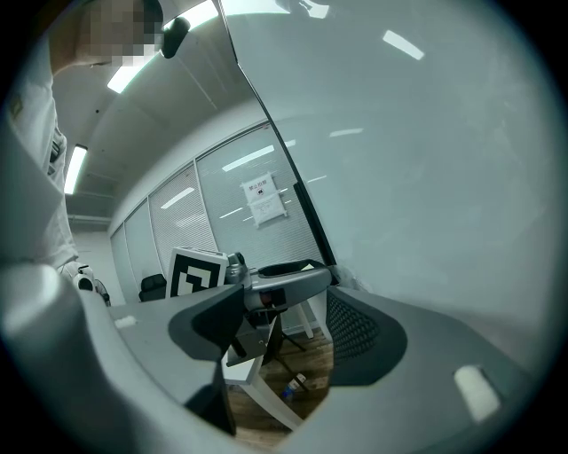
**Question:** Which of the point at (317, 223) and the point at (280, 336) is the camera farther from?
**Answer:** The point at (280, 336).

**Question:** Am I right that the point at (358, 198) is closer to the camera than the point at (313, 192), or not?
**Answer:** Yes.

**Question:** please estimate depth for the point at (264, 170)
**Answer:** Roughly 1.308 metres.

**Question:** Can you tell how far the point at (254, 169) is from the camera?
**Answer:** Roughly 1.320 metres.

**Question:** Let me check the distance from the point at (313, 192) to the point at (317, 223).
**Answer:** Roughly 0.065 metres.

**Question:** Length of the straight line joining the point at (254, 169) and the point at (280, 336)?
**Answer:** Roughly 1.492 metres.

